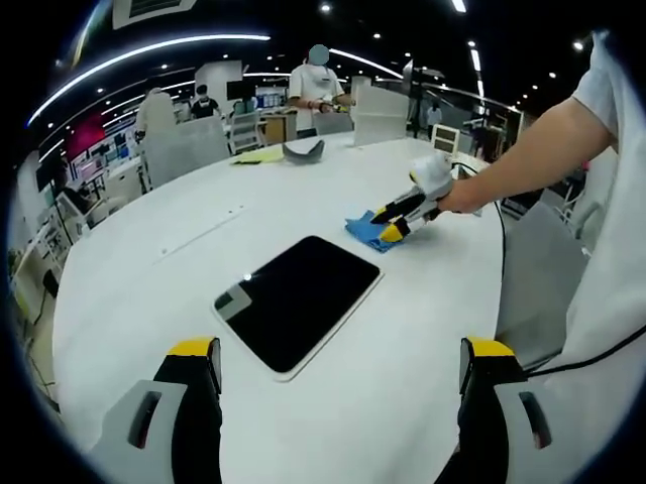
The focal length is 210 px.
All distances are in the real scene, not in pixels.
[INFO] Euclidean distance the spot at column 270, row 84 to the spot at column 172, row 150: 568 cm
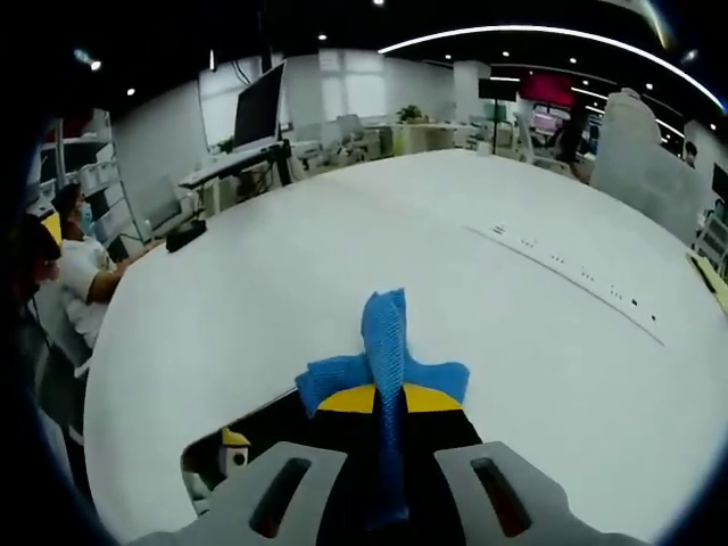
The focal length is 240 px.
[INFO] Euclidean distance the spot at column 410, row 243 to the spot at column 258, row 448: 24 cm
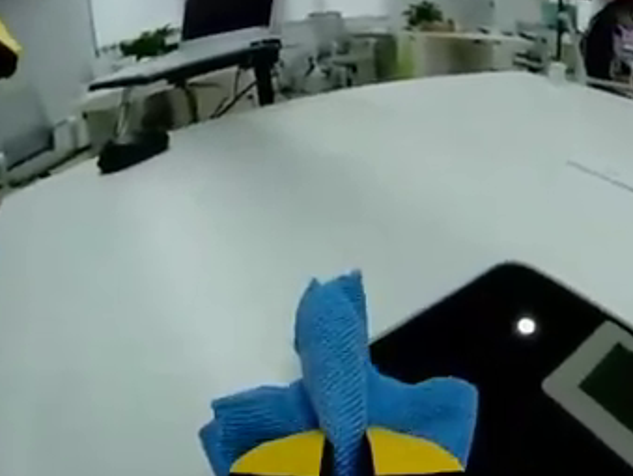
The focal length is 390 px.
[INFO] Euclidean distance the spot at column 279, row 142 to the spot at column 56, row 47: 448 cm
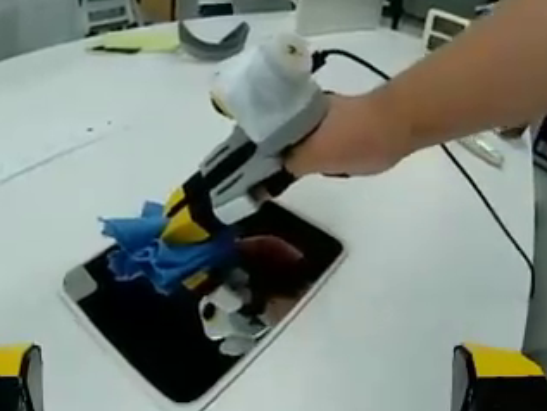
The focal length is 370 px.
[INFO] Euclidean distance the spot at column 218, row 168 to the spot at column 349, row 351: 19 cm
